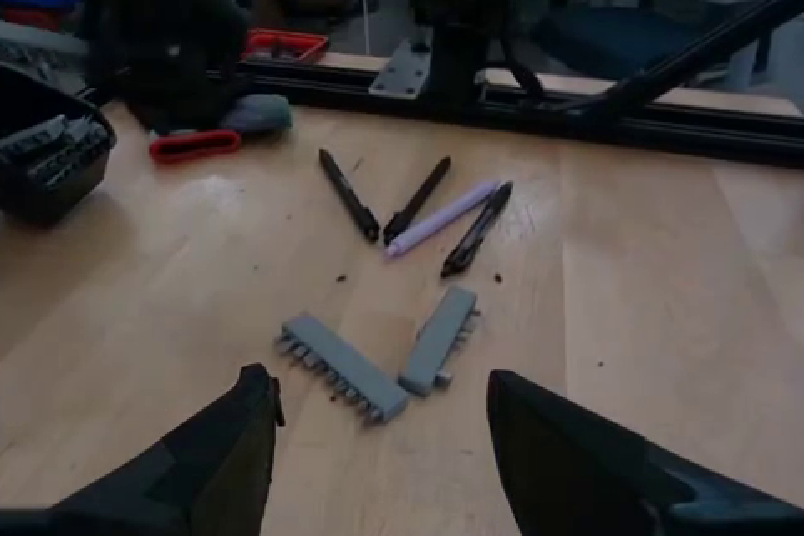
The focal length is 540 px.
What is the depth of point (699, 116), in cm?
50.8
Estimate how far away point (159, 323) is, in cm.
32.3
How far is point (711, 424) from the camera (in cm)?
26.7
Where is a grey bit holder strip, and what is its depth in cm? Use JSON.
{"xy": [356, 379], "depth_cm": 28.0}
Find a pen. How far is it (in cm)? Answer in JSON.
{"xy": [361, 212], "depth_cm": 40.0}
